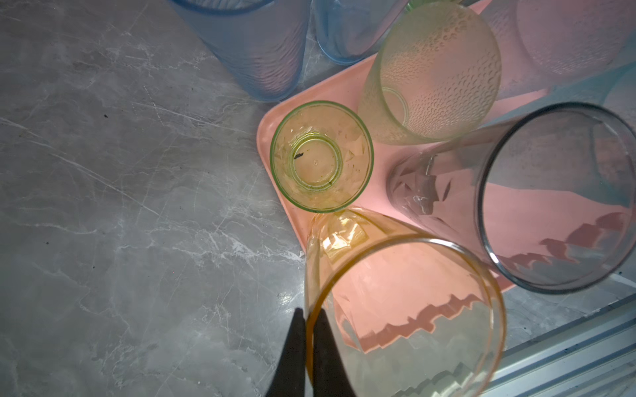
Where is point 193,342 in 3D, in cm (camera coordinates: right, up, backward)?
(-13.0, -15.4, -24.8)

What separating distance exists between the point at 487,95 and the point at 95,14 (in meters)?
0.347

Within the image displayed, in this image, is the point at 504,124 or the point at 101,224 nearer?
the point at 504,124

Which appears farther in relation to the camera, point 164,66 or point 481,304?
point 164,66

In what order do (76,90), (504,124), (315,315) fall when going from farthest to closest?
(76,90) > (504,124) > (315,315)

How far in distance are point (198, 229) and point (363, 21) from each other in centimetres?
23.0

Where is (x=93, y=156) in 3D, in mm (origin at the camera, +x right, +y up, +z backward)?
(-223, 37, -228)

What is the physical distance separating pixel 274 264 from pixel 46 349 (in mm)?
261

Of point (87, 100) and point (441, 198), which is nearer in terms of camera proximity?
point (441, 198)

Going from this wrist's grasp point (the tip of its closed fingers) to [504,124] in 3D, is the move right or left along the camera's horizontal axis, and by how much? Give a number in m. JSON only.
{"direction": "right", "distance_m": 0.092}

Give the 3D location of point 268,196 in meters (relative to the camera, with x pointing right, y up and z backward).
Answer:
(-0.046, -0.002, -0.238)

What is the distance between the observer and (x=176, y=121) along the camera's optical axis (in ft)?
0.749

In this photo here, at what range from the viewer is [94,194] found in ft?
0.756

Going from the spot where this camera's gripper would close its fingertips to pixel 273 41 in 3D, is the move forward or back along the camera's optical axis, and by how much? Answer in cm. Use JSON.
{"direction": "forward", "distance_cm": 2.5}

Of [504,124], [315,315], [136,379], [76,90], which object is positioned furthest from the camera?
[136,379]

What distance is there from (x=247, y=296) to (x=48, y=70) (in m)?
0.292

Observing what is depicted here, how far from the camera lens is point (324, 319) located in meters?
0.085

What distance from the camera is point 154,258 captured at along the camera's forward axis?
0.238m

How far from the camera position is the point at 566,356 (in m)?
0.270

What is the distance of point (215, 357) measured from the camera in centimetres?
25.0

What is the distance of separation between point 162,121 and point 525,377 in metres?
0.498

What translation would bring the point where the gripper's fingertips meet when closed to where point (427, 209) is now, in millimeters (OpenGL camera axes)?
(77, 41, -52)

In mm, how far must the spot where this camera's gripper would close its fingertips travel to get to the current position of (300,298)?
166

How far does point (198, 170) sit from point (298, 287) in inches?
6.27

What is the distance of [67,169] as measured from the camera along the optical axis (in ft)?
0.747

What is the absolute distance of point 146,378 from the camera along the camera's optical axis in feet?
0.816

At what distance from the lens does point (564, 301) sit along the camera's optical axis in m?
0.263
